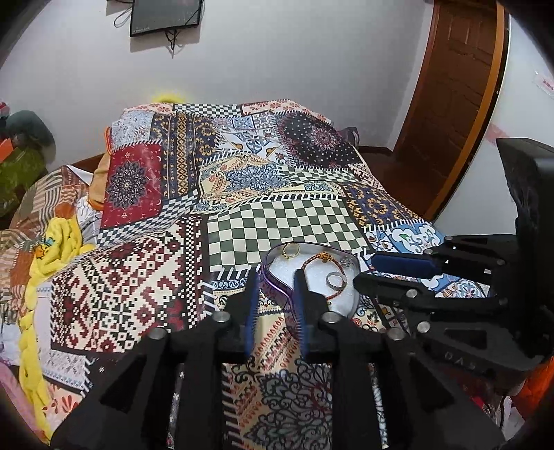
From this vantage point, how far off is pixel (188, 297)?

around 7.5 in

distance from pixel (196, 213) to pixel (212, 118)?

around 18.4 in

Depth reading at pixel (196, 213)?

around 11.2 in

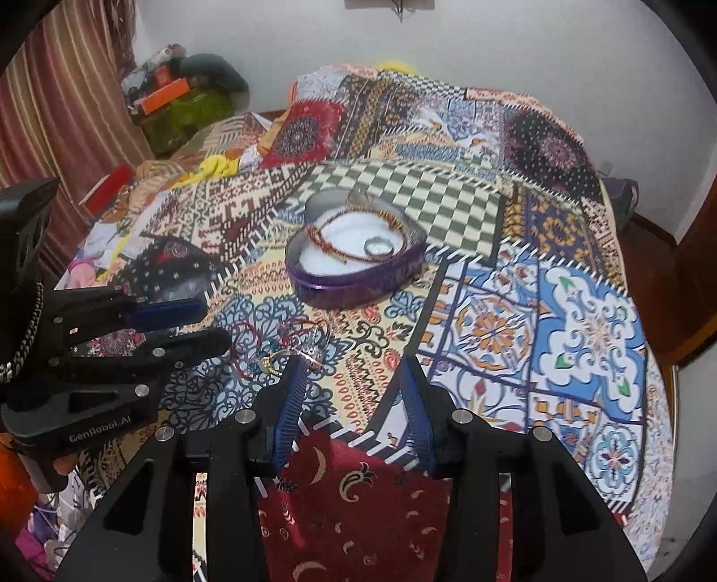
From this vantage point, how far off is pixel (248, 430)?

around 2.8 in

distance from pixel (261, 432) to pixel (412, 246)?

around 6.0 in

Depth reading at pixel (261, 432)?

around 2.9 in

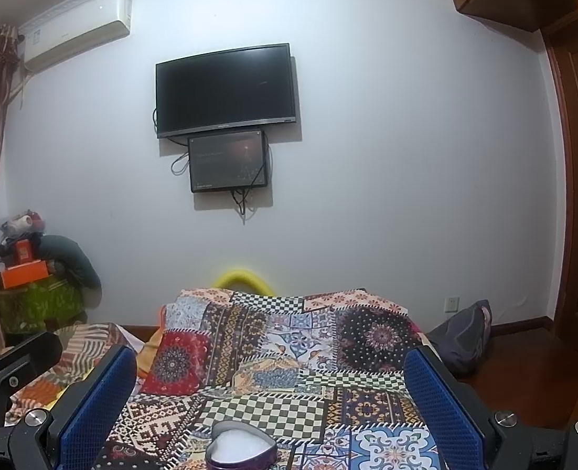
From this vantage point, how far off is pixel (287, 362)?

around 28.5 in

distance from pixel (466, 202) to pixel (163, 103)?

around 67.0 in

Depth reading at pixel (163, 103)?

around 59.3 in

